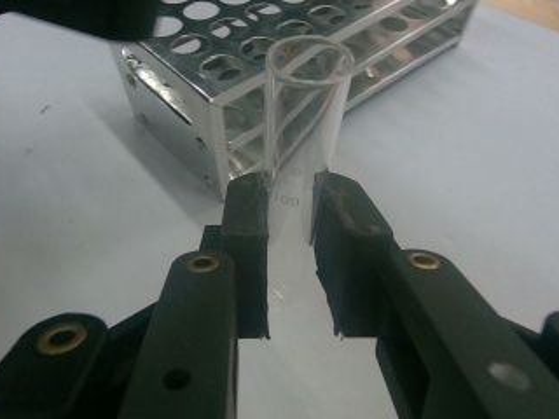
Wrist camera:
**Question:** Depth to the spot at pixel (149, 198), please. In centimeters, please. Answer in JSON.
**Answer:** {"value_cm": 21.8}

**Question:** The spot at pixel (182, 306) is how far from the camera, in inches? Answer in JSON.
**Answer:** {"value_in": 2.4}

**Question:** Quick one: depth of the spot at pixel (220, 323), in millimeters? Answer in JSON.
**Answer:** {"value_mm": 59}

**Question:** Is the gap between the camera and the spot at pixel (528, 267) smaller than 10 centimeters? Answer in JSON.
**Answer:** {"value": false}

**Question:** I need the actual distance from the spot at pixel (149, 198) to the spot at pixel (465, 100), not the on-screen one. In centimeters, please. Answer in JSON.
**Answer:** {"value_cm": 22.8}

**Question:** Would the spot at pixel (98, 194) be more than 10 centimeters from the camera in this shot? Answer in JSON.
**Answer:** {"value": true}

